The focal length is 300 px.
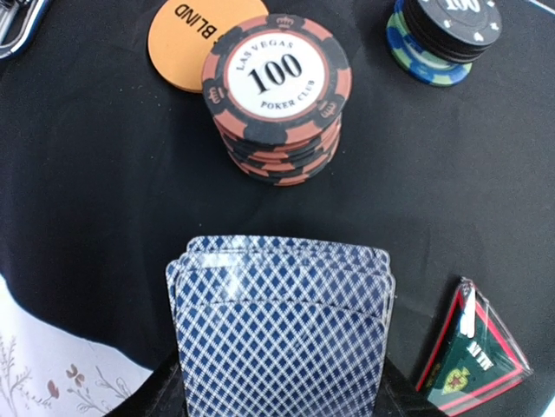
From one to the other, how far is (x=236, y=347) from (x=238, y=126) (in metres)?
0.056

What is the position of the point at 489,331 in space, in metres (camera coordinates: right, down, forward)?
(0.089, 0.052, 0.092)

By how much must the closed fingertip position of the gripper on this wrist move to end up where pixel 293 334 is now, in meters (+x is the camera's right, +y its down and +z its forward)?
(0.004, -0.019, -0.024)

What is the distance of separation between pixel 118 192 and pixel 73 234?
0.029 m

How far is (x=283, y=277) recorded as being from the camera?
0.071 m

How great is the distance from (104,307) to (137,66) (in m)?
0.098

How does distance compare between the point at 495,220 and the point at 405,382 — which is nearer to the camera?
the point at 405,382

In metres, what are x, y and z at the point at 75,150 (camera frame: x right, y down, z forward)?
(-0.083, -0.022, 0.102)

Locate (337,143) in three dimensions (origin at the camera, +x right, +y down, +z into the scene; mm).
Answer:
(22, -21, 100)

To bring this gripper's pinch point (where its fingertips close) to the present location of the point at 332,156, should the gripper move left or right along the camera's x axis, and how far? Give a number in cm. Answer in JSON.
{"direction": "right", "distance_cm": 2.0}

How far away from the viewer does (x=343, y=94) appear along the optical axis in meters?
0.072

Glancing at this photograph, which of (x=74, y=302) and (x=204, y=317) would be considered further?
(x=74, y=302)

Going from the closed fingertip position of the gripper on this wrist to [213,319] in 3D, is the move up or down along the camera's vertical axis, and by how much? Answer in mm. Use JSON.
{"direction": "up", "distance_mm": 23}

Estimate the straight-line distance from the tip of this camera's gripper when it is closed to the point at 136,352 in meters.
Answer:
0.058

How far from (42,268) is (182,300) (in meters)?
0.086

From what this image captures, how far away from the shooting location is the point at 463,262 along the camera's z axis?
97 millimetres

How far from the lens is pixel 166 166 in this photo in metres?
0.101

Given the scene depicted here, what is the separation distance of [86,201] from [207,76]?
2.82 inches

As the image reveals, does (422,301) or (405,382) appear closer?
(405,382)

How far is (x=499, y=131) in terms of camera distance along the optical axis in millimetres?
97

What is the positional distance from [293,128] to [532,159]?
11.1 centimetres

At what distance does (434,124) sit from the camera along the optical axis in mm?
99

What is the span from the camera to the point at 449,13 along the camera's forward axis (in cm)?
7.4

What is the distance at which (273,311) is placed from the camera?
0.229ft

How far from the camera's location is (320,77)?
7.2 cm
